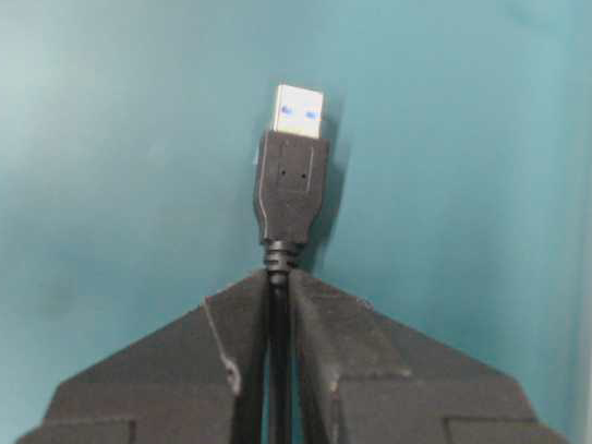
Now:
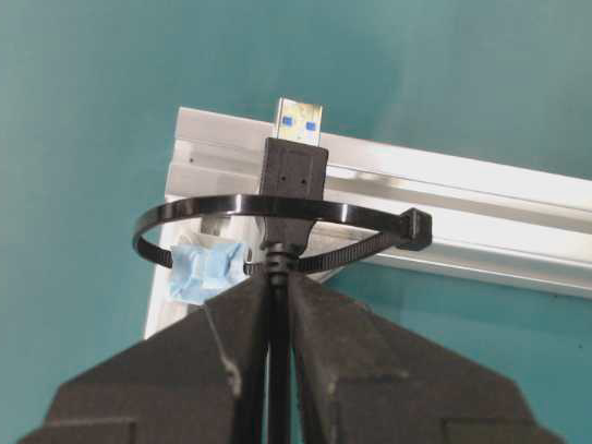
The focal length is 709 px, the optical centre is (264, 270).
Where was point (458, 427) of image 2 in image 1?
on the gripper
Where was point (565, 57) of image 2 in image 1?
out of view
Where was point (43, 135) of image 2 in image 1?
out of view
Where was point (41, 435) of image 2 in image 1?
on the gripper
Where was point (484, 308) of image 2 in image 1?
out of view
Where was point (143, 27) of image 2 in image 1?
out of view
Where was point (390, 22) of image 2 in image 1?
out of view
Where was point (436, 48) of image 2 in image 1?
out of view
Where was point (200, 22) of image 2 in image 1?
out of view
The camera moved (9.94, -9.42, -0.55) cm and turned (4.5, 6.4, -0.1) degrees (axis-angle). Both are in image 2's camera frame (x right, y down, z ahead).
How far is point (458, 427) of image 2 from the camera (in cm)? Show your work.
In image 1: it moves with the camera, so can't triangulate
Estimated depth: about 7.4 cm
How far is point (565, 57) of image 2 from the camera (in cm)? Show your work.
In image 1: out of view, so can't triangulate
Estimated depth: about 27.0 cm
